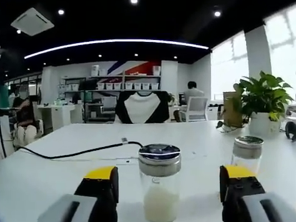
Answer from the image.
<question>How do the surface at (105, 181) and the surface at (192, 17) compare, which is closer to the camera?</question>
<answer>surface at (105, 181)</answer>
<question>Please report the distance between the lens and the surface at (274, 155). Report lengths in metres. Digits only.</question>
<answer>0.278</answer>
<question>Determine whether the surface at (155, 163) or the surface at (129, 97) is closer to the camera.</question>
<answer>surface at (155, 163)</answer>
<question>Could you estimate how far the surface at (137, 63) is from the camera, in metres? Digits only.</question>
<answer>4.967</answer>
